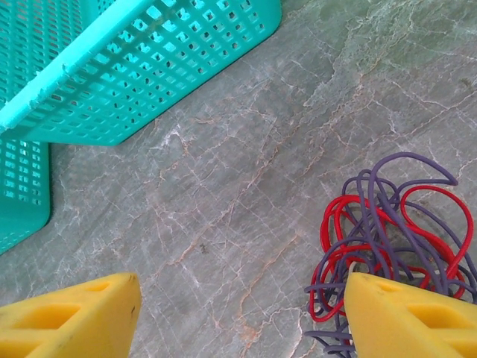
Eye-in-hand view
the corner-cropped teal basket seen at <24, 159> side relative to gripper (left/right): left
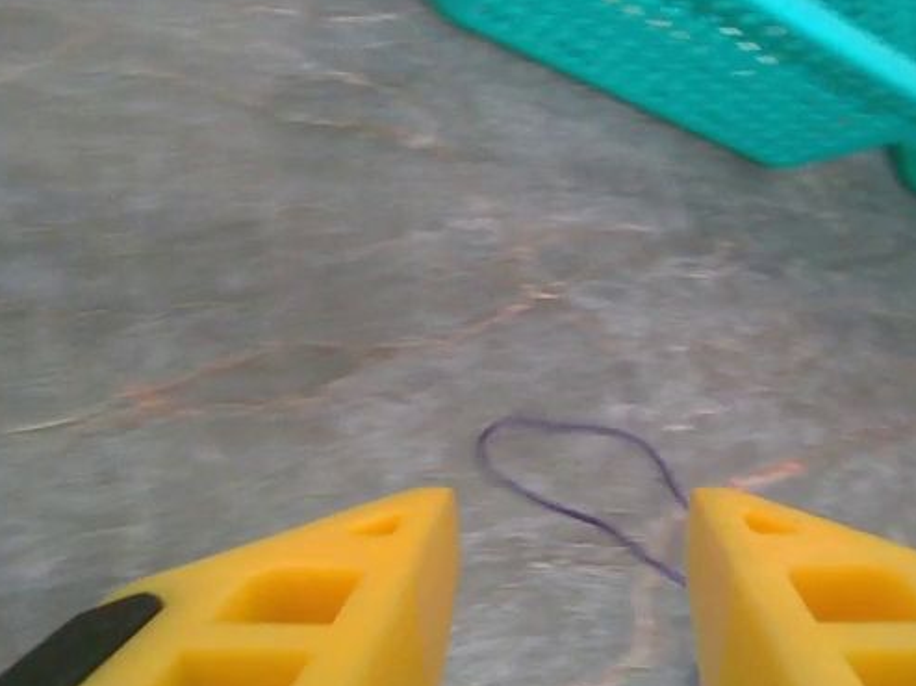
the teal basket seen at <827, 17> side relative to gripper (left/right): right
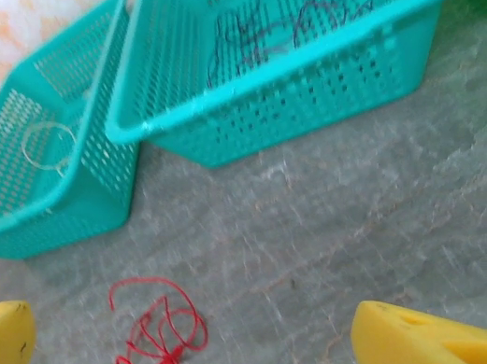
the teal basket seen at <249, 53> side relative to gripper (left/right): right
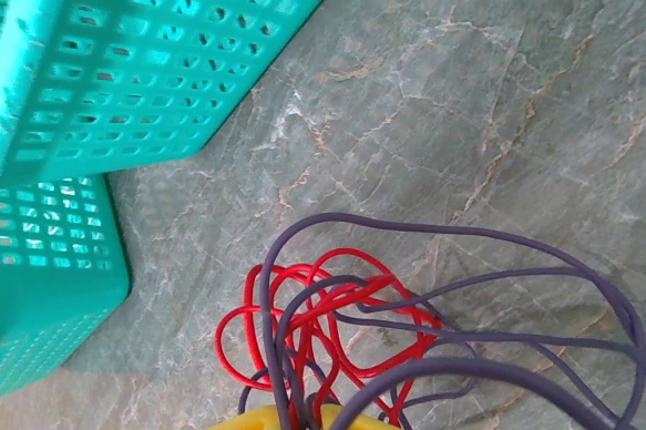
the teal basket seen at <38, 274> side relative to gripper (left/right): left
